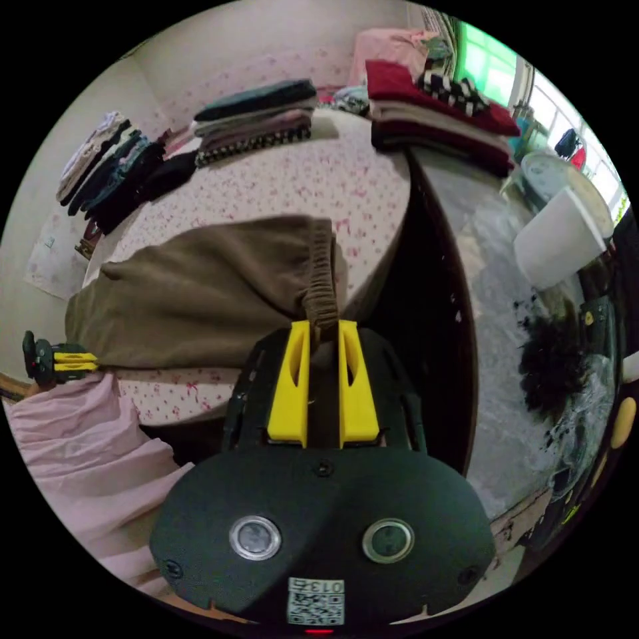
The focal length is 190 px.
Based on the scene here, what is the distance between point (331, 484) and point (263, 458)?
2.2 cm

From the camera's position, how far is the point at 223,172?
34.3cm

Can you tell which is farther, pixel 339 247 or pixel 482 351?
pixel 339 247

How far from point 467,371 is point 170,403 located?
0.398 metres

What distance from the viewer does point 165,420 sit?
201 millimetres

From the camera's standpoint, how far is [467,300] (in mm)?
175

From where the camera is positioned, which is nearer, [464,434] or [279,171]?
[464,434]

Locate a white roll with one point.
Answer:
[559,239]

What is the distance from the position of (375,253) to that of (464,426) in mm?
241

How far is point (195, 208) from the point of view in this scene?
31.1 cm

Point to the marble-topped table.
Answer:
[492,299]

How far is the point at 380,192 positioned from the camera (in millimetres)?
262

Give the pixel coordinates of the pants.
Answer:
(200, 299)

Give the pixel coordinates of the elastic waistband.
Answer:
[321,293]

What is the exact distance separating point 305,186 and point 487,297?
333mm

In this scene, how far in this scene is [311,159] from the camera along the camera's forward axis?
0.311 metres

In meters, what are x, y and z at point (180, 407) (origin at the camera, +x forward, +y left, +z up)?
(0.204, 0.201, -0.117)

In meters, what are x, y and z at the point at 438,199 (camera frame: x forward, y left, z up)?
(0.213, -0.179, 0.191)

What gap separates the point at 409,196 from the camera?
25.6 centimetres

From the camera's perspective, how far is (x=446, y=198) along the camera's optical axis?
211mm

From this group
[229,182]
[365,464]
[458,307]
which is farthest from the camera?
[229,182]
